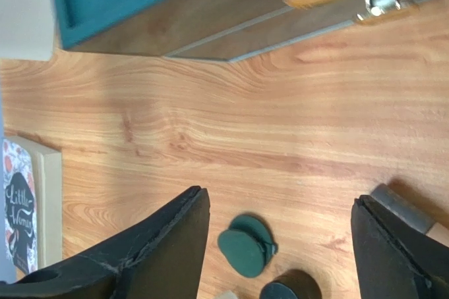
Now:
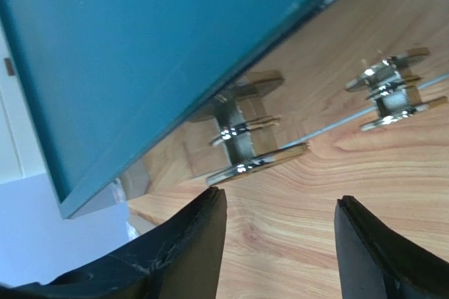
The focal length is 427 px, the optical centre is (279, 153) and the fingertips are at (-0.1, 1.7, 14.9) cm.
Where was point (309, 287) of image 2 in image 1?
[235, 188]
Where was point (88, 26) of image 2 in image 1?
out of view
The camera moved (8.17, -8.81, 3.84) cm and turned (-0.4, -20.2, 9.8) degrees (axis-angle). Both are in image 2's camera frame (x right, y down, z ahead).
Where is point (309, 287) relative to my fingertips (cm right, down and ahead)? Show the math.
In image 1: (235, 188)
Lens distortion: small
Corrected for the turn = (235, 188) rotated by (0.4, 20.2, -9.8) degrees = (394, 180)
Shift in y = 180 - 287 = -107 px
Pixels from centre = 180 - 153 = 27 px
Depth = (focal length · move down - pixels from centre · move ahead) / shift = (427 · (-8.81) - 27 · 3.84) / (-107) = (-3761.87 - 103.68) / (-107) = -3865.55 / (-107) = 36.1 cm
Right of the camera = (x - centre x) · depth / focal length = (309 - 279) · 36.1 / 427 = 2.5 cm
Down from the camera = (y - centre y) · depth / focal length = (287 - 153) · 36.1 / 427 = 11.3 cm
Offset = (right, down, depth) - fingertips = (2.5, 11.3, 36.1) - (-0.1, 1.7, 14.9) = (2.6, 9.6, 21.2) cm
If I closed now, would that point be between the fingertips? no
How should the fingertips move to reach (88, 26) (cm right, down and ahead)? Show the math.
In image 1: out of view, so can't triangulate
Depth ≈ 16.2 cm
Right of the camera = (x - centre x) · depth / focal length = (88 - 279) · 16.2 / 427 = -7.2 cm
Down from the camera = (y - centre y) · depth / focal length = (26 - 153) · 16.2 / 427 = -4.8 cm
Offset = (right, down, depth) - fingertips = (-7.2, -4.8, 16.2) - (-0.1, 1.7, 14.9) = (-7.1, -6.5, 1.3) cm
If I closed now, would that point be between the fingertips? no
